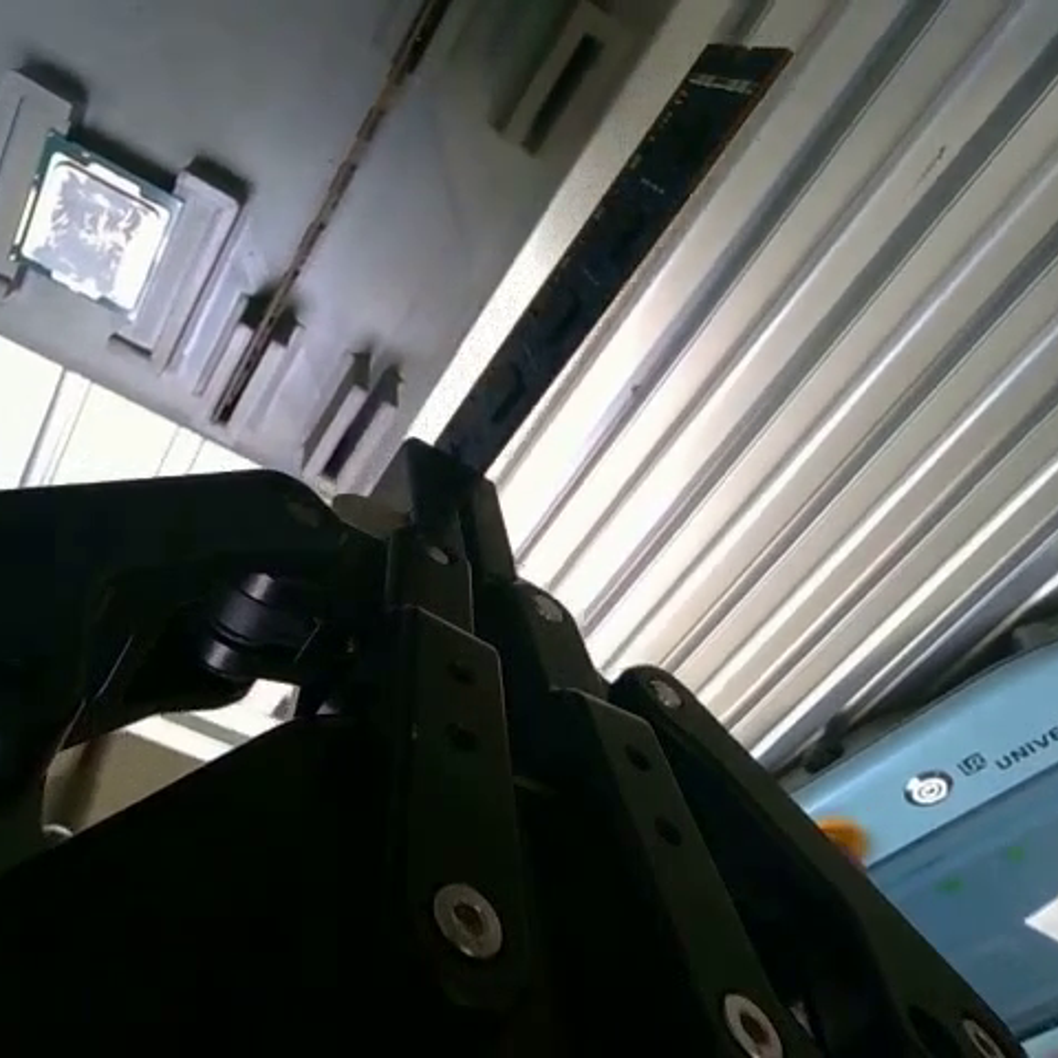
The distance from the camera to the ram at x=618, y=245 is 14 cm.
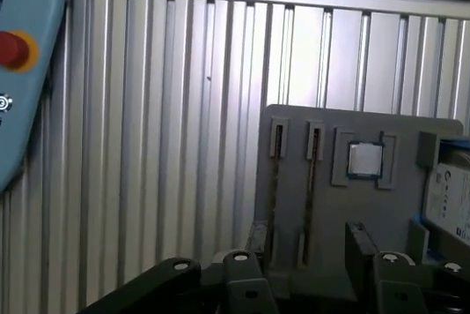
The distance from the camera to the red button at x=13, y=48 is 30 cm.
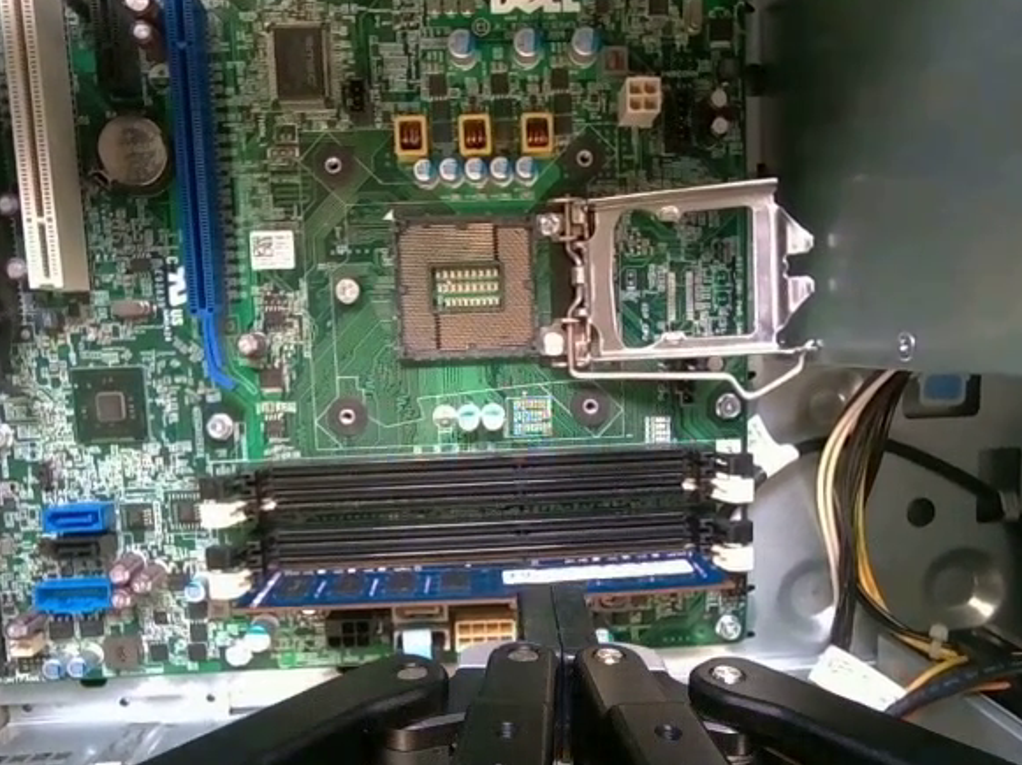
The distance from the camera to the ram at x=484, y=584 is 20 cm.
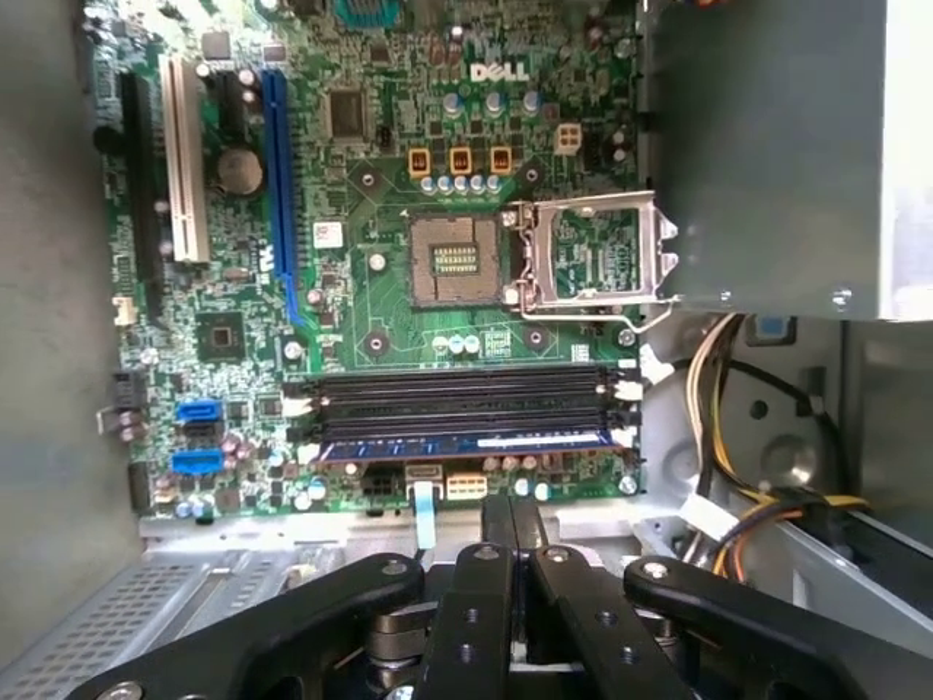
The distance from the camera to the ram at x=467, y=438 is 27 cm.
